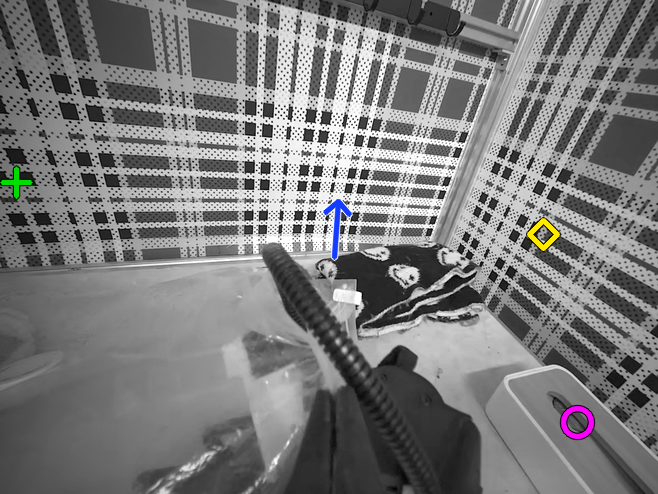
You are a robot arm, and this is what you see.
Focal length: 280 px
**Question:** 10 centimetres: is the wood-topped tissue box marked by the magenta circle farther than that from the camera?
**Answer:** Yes.

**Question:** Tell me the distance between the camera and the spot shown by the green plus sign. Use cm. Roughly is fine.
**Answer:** 44 centimetres.

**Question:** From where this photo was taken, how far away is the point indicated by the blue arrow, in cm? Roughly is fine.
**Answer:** 65 centimetres.

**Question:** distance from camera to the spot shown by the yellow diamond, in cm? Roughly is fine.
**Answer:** 55 centimetres.

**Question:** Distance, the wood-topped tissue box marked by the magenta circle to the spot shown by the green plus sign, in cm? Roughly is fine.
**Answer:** 85 centimetres.

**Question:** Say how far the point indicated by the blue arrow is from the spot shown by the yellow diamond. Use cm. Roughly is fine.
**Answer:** 42 centimetres.

